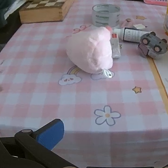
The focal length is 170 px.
In camera coordinates, the grey toy car located at (153, 45) has a depth of 326 mm.
In this photo, of the table located at (39, 80) and the small bottle located at (128, 33), the one closer to the camera is the table.
The spot at (99, 45) has a depth from the camera of 284 mm.
Of the spot at (54, 17) and the spot at (136, 127), the one sitting further away is the spot at (54, 17).
The spot at (138, 29) has a depth from the camera of 387 mm.
